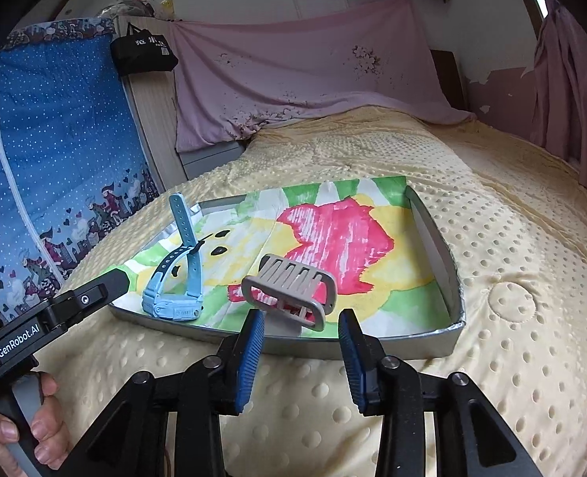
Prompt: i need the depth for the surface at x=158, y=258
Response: Approx. 12.1 inches

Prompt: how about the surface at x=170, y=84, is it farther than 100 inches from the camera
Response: No

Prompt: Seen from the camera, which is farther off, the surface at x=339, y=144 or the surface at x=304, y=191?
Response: The surface at x=339, y=144

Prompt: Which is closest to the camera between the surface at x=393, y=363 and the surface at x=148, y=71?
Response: The surface at x=393, y=363

